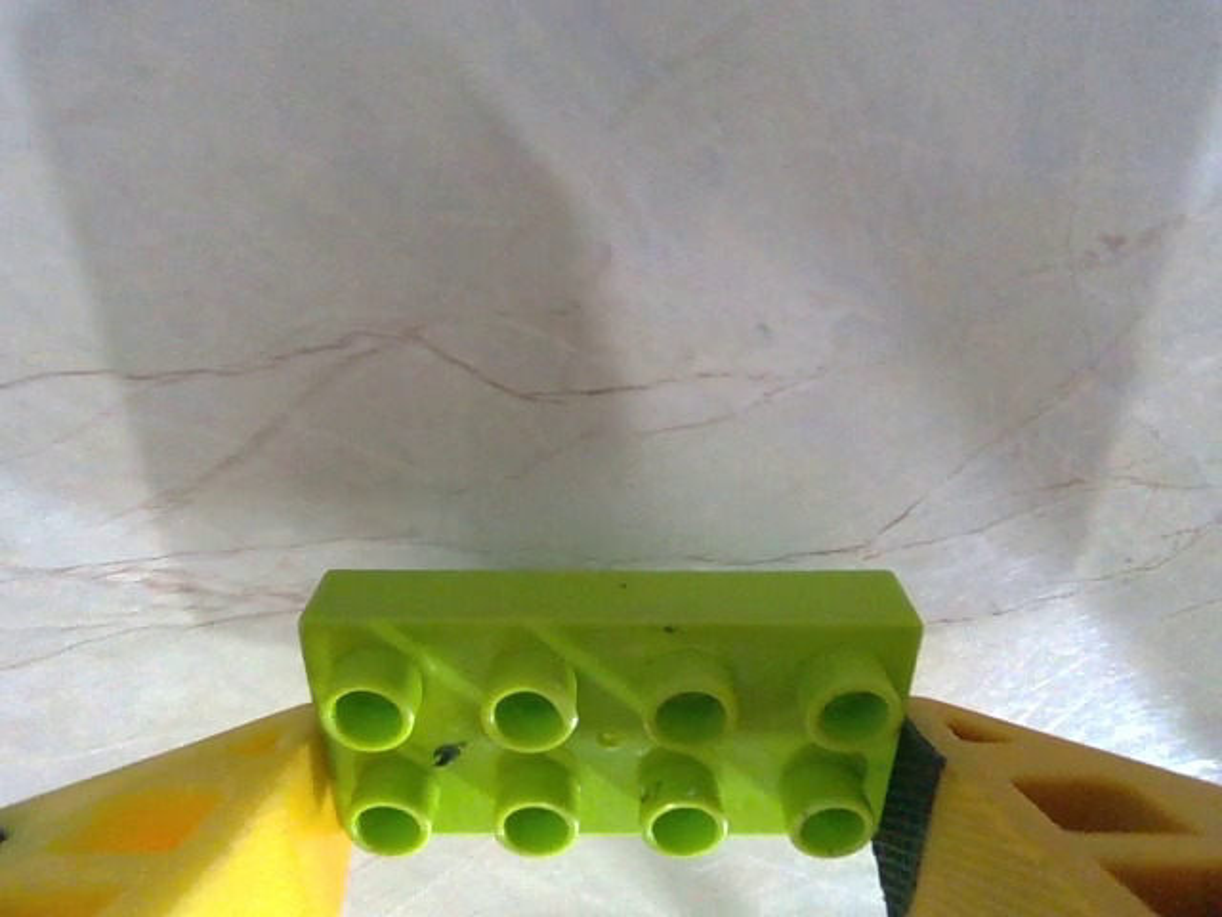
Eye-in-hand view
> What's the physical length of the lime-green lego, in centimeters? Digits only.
5.8
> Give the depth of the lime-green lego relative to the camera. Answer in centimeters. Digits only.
7.6
